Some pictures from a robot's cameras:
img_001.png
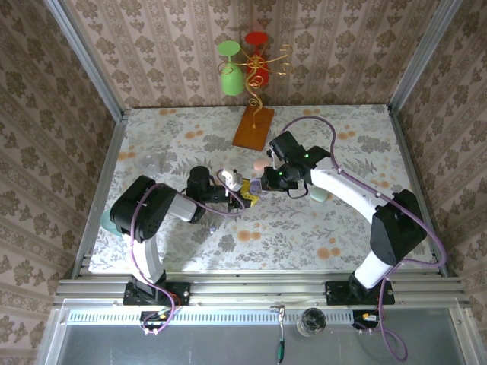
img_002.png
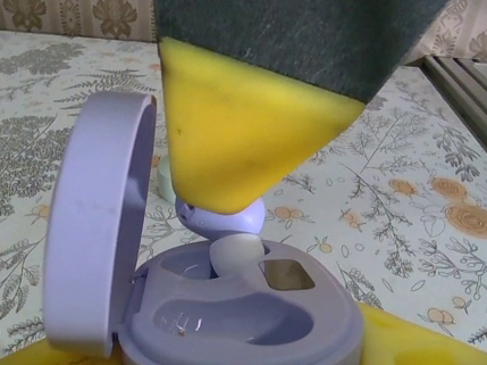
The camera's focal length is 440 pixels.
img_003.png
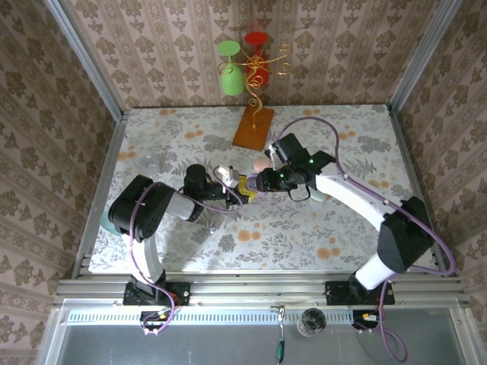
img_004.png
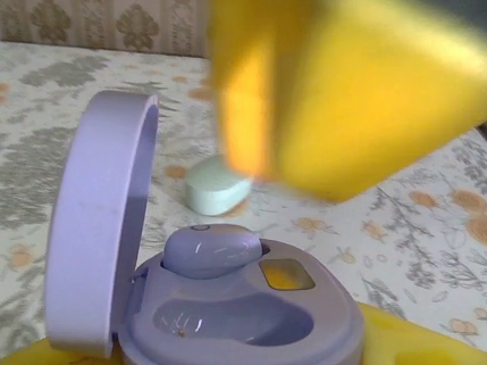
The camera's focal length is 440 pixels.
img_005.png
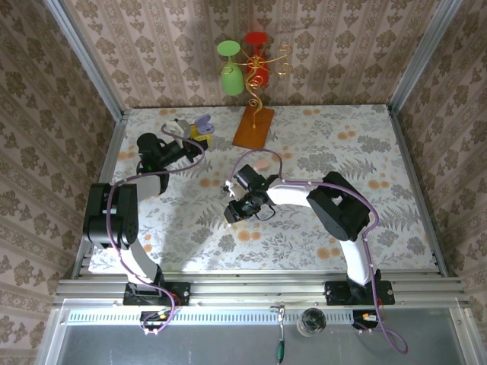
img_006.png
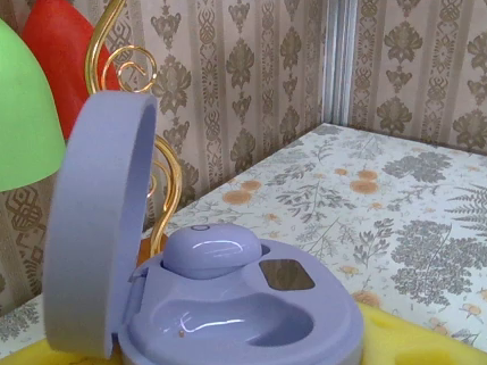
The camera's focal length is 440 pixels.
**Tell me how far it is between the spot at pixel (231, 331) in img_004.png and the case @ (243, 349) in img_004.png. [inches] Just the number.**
0.5

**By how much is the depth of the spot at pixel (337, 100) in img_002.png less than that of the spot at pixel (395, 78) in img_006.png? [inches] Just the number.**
29.4

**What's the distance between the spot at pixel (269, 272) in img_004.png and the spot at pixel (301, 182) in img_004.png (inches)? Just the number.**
0.9

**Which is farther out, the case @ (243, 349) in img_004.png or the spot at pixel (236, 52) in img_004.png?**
spot at pixel (236, 52) in img_004.png

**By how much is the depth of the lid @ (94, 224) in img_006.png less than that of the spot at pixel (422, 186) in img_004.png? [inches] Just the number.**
12.8

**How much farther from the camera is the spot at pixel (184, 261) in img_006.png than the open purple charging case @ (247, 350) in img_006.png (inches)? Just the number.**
0.9

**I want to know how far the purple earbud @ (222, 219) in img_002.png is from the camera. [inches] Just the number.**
3.7

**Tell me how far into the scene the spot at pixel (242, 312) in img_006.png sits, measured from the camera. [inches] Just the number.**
2.9

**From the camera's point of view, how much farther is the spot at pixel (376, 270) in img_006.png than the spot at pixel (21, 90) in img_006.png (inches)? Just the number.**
8.1

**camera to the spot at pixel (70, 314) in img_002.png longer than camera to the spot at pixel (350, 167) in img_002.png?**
No

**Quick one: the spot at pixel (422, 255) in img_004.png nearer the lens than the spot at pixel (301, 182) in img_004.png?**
No

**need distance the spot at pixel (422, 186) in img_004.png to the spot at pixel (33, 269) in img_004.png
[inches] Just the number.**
12.0

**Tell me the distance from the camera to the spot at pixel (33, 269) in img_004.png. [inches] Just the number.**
10.5

